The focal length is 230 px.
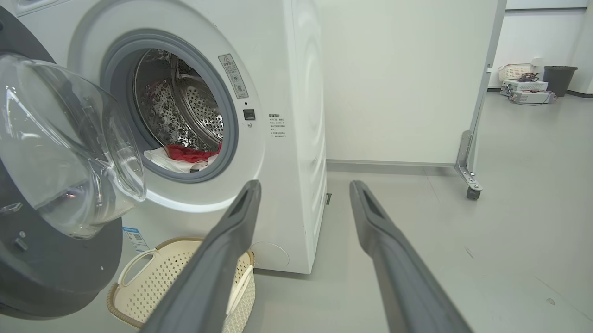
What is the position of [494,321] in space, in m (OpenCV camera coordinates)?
(0.413, 0.287, 0.455)

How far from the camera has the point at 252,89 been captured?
15.61 inches

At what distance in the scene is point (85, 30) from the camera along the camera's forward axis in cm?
36.7

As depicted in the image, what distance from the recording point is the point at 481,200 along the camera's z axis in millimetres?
821

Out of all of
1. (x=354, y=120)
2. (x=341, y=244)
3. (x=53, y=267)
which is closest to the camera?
(x=53, y=267)

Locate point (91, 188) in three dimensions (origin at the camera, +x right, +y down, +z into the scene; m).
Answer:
(-0.276, 0.005, 0.301)

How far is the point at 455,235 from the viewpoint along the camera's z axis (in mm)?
684

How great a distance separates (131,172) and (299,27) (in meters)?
0.37

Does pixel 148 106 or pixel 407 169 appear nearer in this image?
pixel 148 106

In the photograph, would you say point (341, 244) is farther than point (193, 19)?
Yes

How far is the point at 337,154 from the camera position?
102.3 cm

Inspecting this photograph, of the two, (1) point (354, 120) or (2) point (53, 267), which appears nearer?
(2) point (53, 267)

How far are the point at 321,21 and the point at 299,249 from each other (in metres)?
0.77

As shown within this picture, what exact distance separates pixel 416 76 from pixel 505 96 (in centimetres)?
234.2

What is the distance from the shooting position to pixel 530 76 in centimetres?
216.9

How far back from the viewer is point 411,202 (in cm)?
85.7

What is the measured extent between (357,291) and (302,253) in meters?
0.17

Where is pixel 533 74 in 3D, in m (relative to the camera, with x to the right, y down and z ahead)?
(2.397, -1.113, 2.168)

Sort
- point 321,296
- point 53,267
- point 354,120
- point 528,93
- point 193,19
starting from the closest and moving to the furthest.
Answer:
1. point 53,267
2. point 193,19
3. point 321,296
4. point 354,120
5. point 528,93

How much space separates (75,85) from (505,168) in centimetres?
145.8

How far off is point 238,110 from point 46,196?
0.968 feet

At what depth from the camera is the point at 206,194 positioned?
53.8 cm

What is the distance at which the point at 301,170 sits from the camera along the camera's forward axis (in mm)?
454
